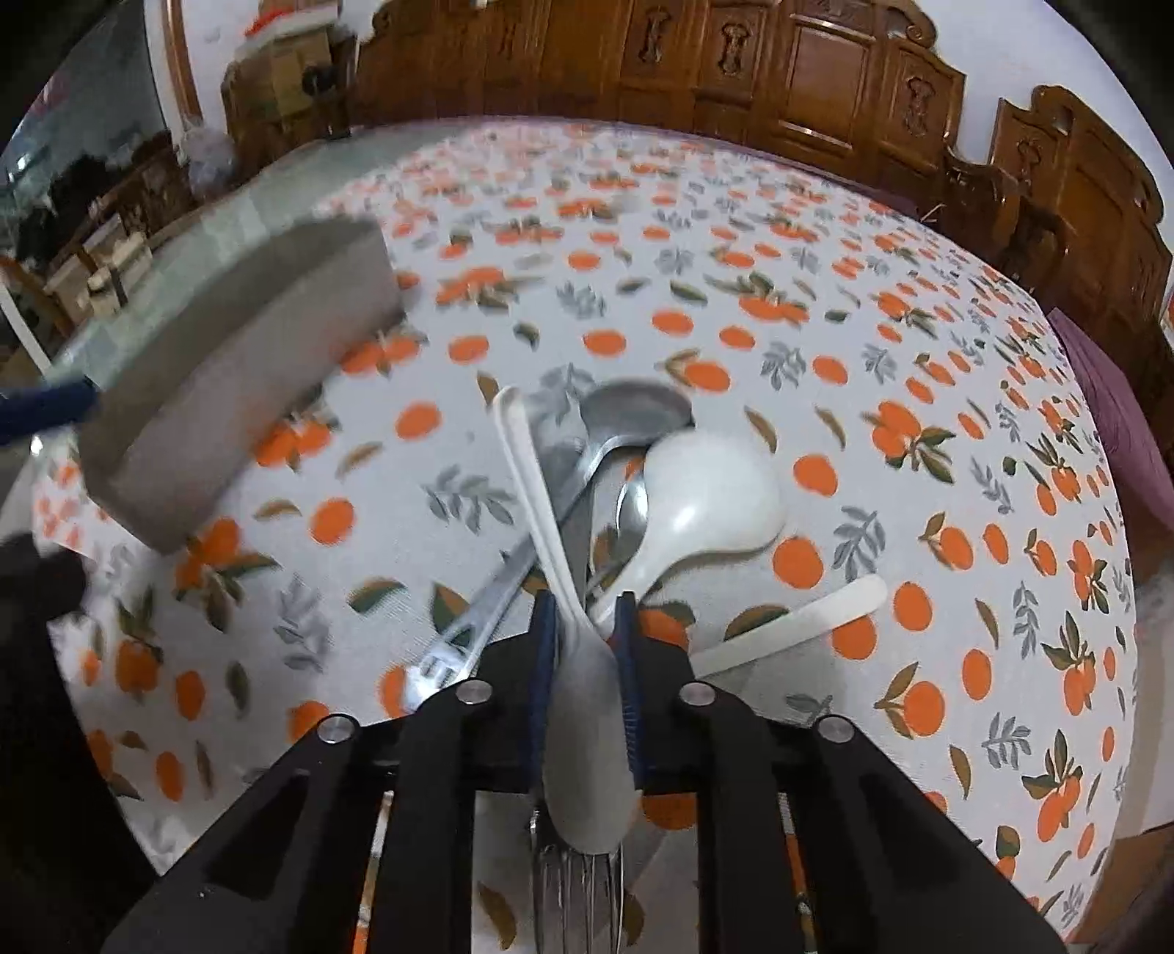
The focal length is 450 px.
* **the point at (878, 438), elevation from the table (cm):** 0.0
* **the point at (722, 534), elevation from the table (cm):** 1.6
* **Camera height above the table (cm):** 14.0
